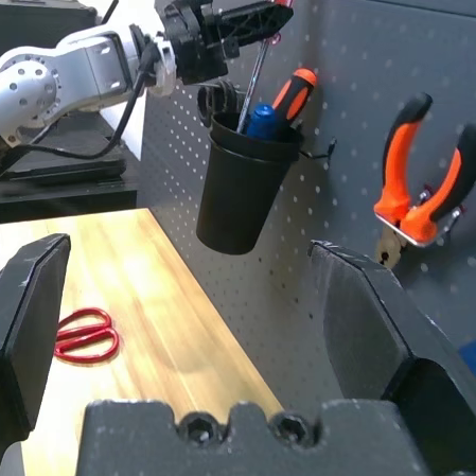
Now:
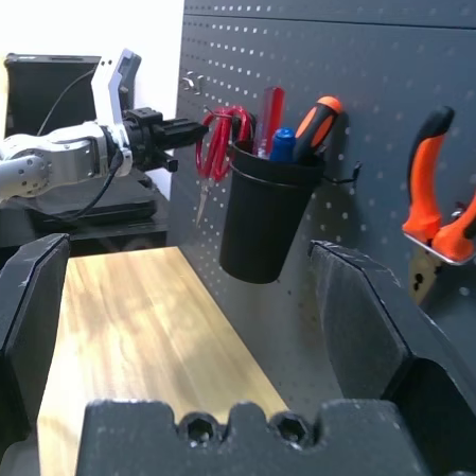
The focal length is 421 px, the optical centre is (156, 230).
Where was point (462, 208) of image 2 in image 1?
[430, 191]
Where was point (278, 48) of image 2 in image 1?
hidden
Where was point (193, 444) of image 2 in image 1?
on the gripper
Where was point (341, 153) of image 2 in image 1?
[317, 127]
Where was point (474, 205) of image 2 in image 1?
[442, 190]
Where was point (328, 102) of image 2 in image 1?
[304, 75]
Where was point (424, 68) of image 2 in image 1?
[404, 49]
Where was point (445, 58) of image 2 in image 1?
[425, 41]
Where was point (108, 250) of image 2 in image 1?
[79, 211]
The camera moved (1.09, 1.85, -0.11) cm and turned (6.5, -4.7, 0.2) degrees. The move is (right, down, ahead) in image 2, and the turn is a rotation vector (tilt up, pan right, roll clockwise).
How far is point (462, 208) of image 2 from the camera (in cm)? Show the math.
Match in image 1: (430, 191)
Lens distortion: too large to triangulate
Depth ~ 28.0 cm
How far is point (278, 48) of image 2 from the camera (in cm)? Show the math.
Match in image 1: hidden, so can't triangulate
Depth ~ 45.9 cm
